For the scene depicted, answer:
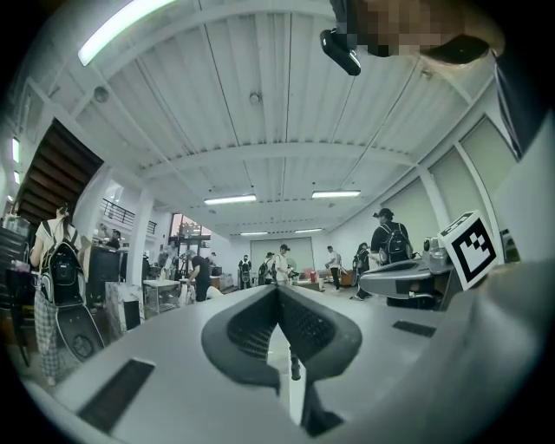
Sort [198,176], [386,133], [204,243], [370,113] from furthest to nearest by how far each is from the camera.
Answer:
[204,243] > [198,176] > [386,133] > [370,113]

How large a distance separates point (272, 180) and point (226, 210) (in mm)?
2147

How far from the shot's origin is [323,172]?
2669 mm

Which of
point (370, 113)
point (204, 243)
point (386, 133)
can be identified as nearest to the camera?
point (370, 113)

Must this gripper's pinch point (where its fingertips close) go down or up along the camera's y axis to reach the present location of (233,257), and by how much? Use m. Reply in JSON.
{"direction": "down", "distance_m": 1.638}

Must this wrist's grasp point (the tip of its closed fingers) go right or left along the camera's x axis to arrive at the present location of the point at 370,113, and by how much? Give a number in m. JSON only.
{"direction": "right", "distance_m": 1.330}

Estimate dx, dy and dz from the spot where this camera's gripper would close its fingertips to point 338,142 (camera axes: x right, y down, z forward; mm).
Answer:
(1044, -1408, 1809)

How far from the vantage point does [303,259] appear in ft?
18.602

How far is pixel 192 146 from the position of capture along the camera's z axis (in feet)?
5.808

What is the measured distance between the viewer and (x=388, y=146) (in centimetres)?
188.8

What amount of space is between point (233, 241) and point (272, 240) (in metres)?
1.879

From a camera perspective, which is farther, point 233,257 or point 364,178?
point 233,257

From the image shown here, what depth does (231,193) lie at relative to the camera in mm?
3311

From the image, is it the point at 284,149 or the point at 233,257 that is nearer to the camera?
the point at 284,149

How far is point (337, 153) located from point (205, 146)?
7.172 ft

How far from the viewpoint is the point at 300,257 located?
5.692 metres

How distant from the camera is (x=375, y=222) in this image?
3.780 meters

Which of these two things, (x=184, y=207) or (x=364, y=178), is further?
(x=184, y=207)

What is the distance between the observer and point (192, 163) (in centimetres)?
188.9

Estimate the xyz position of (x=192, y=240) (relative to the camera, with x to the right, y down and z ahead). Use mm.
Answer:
(-4258, 954, 5970)

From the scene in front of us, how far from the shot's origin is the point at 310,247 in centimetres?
578.4

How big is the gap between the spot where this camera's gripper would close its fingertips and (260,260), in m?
6.098

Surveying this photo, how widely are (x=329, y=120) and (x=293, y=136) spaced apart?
23.02 inches

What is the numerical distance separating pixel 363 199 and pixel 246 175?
3760 mm

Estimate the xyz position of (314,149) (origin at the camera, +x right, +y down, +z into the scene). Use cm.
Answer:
(61.0, -118.2, 194.0)

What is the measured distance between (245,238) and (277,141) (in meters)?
4.954

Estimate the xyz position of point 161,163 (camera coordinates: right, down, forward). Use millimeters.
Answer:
(-2174, -1106, 1882)
